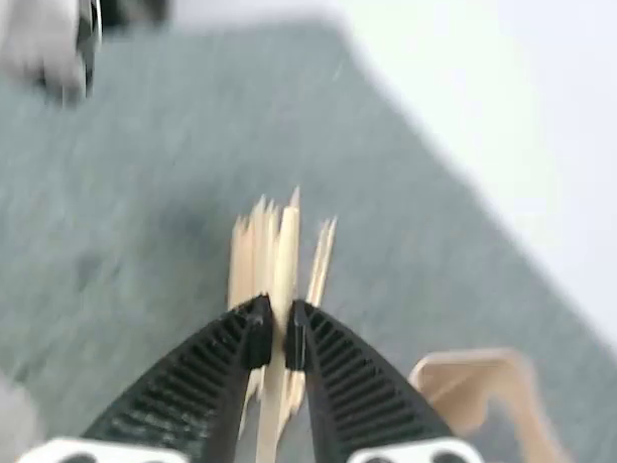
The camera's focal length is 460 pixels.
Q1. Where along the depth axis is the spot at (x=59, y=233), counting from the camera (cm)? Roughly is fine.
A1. 47 cm

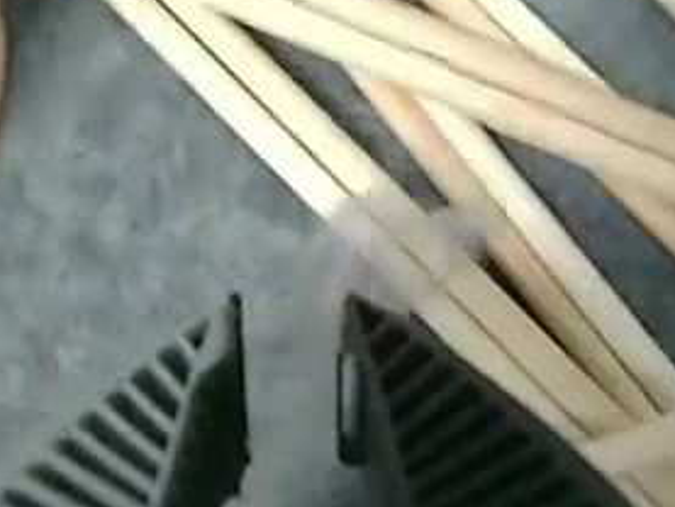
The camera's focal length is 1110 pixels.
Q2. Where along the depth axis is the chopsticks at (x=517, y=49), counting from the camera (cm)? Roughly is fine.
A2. 17 cm

